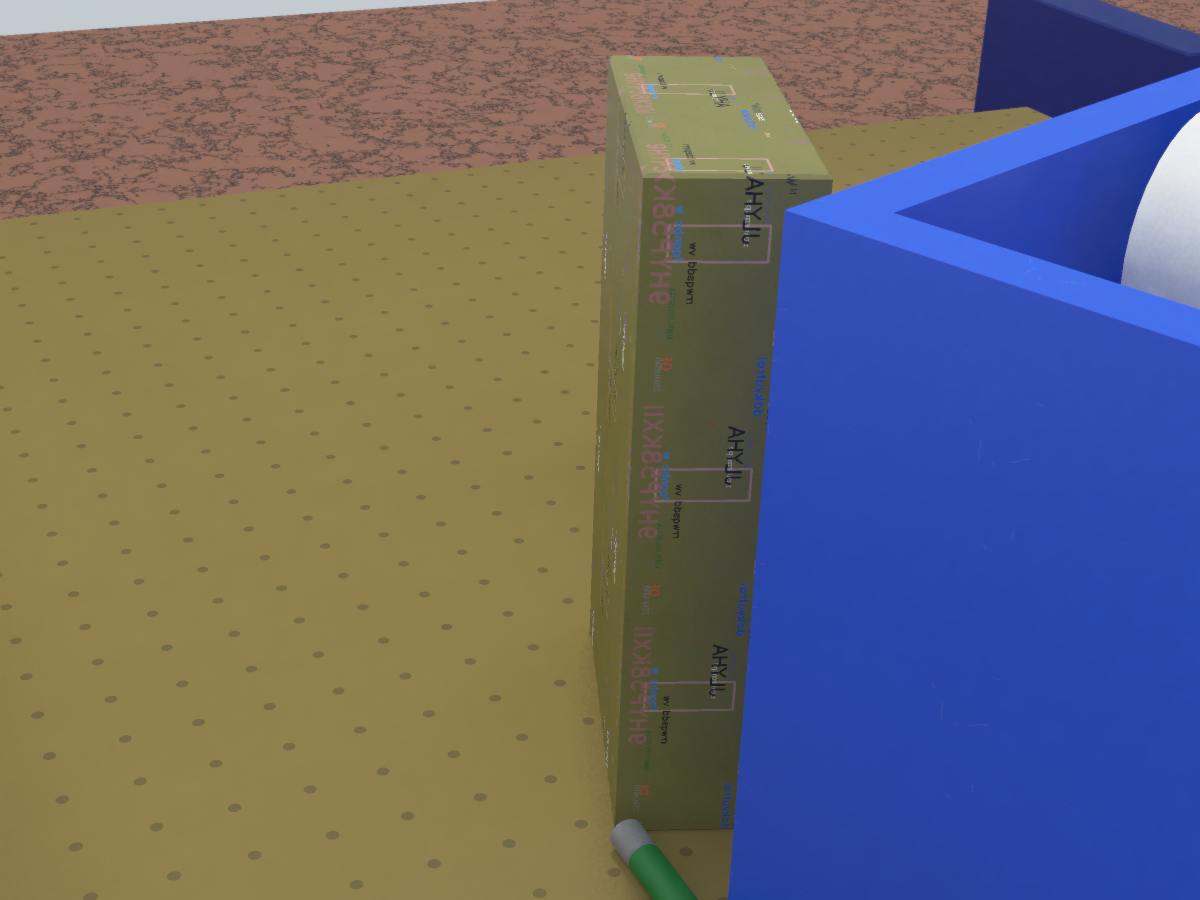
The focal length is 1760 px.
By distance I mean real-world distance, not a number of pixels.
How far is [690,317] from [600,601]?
0.12 m

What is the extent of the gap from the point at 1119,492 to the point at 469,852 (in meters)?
0.20

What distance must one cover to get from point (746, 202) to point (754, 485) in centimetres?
6.5

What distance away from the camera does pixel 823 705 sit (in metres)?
0.35

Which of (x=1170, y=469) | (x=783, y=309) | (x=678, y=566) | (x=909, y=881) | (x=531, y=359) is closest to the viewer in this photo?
(x=1170, y=469)

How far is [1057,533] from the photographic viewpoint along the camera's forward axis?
0.964 feet

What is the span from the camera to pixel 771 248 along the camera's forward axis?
35.8 centimetres

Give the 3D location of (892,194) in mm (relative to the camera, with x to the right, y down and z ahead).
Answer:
(54, -47, 324)

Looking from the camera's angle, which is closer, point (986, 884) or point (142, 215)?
point (986, 884)

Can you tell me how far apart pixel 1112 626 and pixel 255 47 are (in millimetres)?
4446

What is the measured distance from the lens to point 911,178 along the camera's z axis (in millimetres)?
332

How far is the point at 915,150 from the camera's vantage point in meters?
0.92

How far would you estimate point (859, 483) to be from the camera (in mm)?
321

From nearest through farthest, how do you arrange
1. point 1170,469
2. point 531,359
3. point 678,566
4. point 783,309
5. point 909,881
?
point 1170,469 → point 783,309 → point 909,881 → point 678,566 → point 531,359

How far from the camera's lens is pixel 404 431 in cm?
61.3

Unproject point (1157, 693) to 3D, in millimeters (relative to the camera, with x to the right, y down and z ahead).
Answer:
(92, 40, 289)

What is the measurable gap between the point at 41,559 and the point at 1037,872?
1.072 feet

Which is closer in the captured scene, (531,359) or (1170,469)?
(1170,469)

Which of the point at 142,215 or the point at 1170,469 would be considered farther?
the point at 142,215

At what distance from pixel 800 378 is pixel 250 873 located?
182mm

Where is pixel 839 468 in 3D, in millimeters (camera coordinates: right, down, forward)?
(44, 3, 324)

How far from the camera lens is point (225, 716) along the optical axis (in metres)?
0.46

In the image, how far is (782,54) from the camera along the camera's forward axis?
4602 mm
